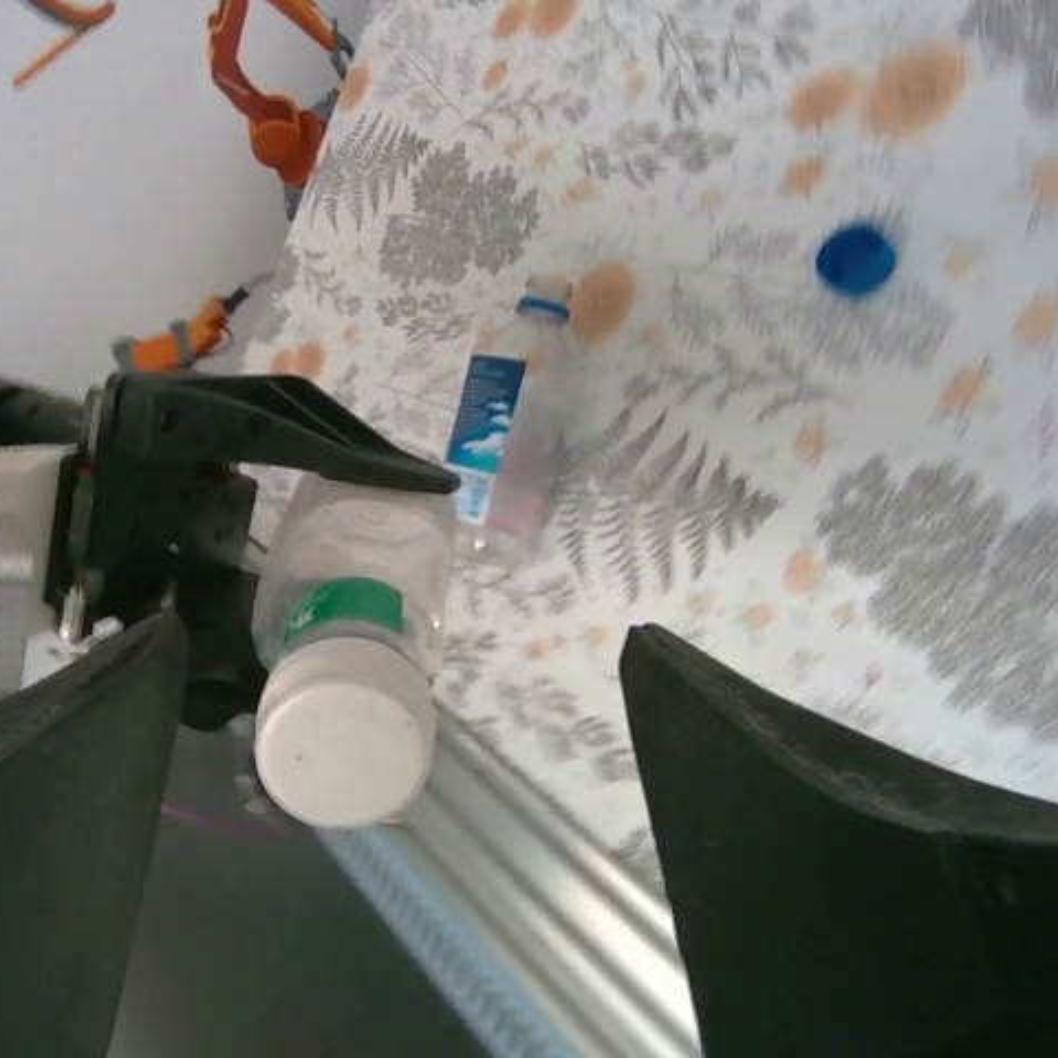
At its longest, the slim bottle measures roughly 155 mm.
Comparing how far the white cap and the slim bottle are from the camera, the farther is the slim bottle.
